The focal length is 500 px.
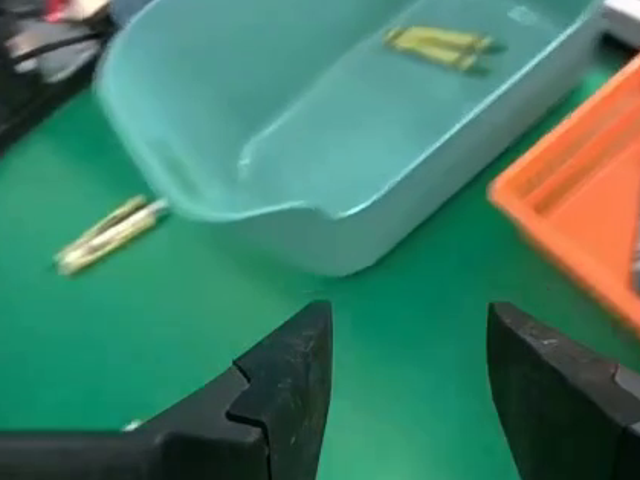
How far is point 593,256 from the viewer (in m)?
0.254

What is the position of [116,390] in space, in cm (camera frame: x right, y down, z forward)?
(-13.4, 10.0, 34.5)

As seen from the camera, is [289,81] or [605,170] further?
[289,81]

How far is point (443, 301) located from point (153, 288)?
0.696 ft

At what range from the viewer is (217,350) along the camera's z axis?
0.327 m

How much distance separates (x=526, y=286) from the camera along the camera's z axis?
26.4cm

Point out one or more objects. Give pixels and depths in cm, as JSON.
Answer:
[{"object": "teal bin", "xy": [347, 112], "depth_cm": 36.9}]

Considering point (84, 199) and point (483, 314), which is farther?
point (84, 199)

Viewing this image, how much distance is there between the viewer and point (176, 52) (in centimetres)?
32.3

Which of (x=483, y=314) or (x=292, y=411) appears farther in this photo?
(x=483, y=314)

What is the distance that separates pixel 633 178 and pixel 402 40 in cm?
19.8

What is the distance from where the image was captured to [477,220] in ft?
0.961

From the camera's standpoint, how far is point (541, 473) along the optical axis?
7.7 cm

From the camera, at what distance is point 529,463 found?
0.268ft

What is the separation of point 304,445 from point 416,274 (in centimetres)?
22.4

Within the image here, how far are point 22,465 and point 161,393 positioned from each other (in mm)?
317

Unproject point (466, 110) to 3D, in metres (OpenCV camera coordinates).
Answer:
(0.100, -0.087, 0.328)

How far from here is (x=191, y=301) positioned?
1.160 ft
